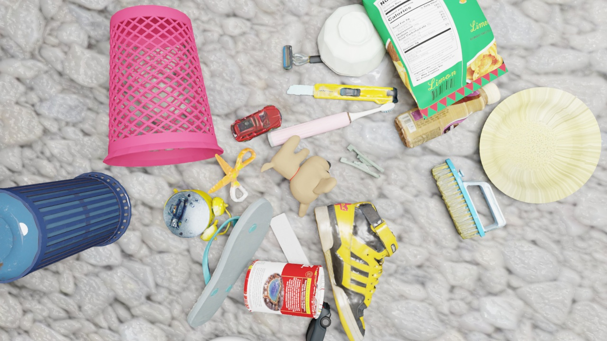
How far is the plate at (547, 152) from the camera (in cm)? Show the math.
Endpoints: (479, 144), (601, 144)
Actual size ~ 20.0 cm
Size in the image = 601 - 479 = 122 px
Focal length ~ 440 px
Distance from the camera = focal length * actual size / size in the image = 440 * 20.0 / 122 = 72.1 cm
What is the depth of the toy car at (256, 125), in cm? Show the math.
Endpoints: (232, 134), (280, 113)
Actual size ~ 9.1 cm
Size in the image = sqrt((280 - 232)**2 + (134 - 113)**2) = 52 px
Distance from the camera = focal length * actual size / size in the image = 440 * 9.1 / 52 = 77.0 cm
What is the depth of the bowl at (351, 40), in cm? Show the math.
Endpoints: (351, 4), (351, 76)
Actual size ~ 11.6 cm
Size in the image = 76 - 4 = 72 px
Distance from the camera = focal length * actual size / size in the image = 440 * 11.6 / 72 = 70.9 cm
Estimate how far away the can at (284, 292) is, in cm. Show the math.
Endpoints: (244, 285), (324, 292)
Actual size ~ 13.4 cm
Size in the image = sqrt((324 - 244)**2 + (292 - 285)**2) = 80 px
Distance from the camera = focal length * actual size / size in the image = 440 * 13.4 / 80 = 73.7 cm
